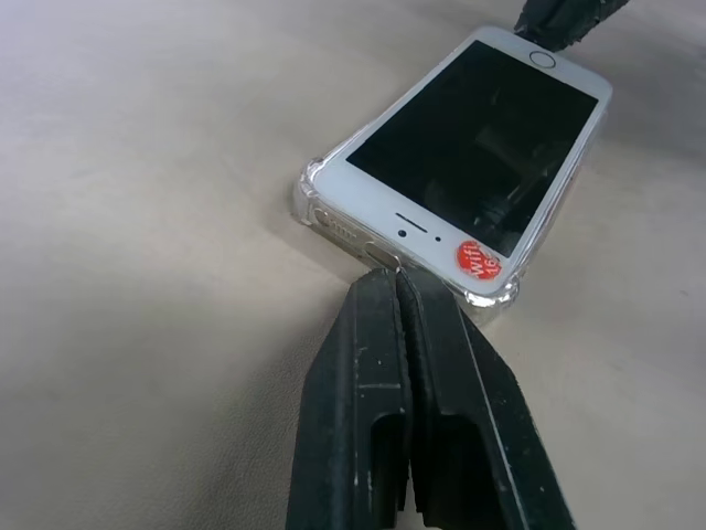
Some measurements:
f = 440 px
[INFO] pixel (126, 163) rearward offset from pixel (325, 353): 0.05 metres
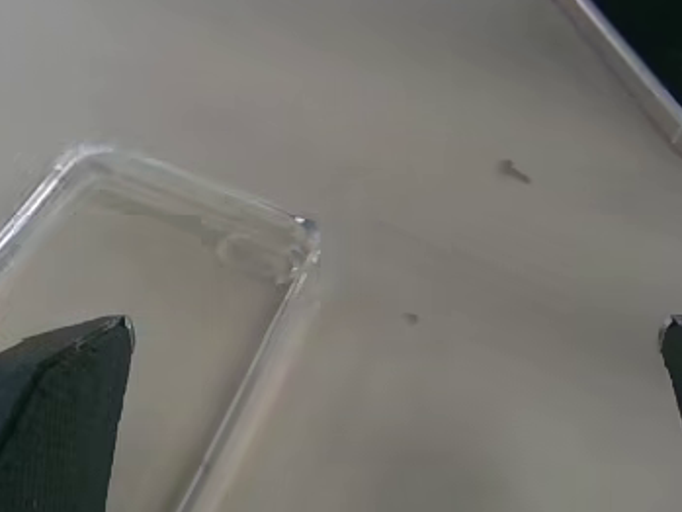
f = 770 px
[INFO] pixel (673, 157) rearward offset from pixel (92, 346): 0.11 metres
